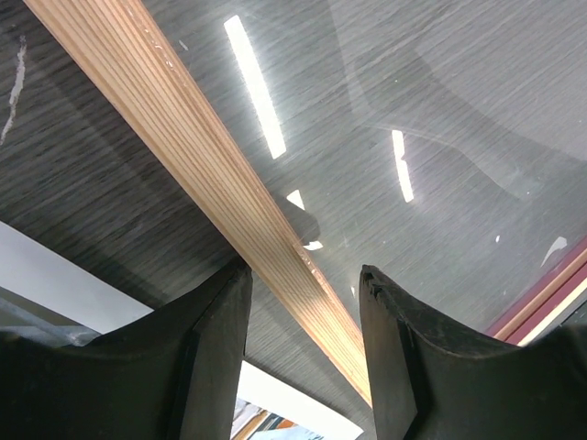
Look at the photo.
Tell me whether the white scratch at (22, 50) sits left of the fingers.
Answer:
yes
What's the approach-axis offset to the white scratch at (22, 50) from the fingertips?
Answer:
0.007 metres
